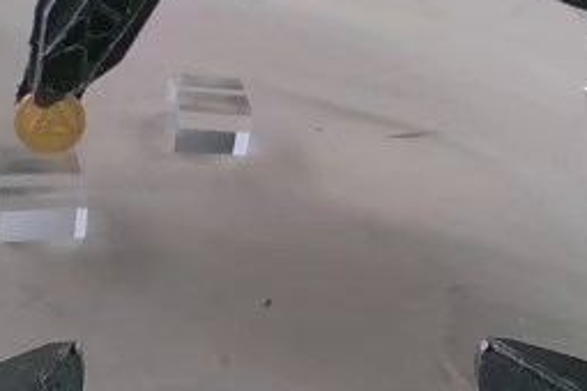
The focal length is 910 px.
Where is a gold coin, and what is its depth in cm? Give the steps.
Location: (47, 127)
Endpoints: (17, 125), (84, 125)
Size in the image = 84 - 17 = 67 px
True size: about 2.0 cm
Distance = focal length * true size / size in the image = 910 * 2.0 / 67 = 27.2 cm
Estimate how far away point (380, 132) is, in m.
0.370
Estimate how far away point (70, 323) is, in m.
0.261
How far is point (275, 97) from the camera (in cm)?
37.7
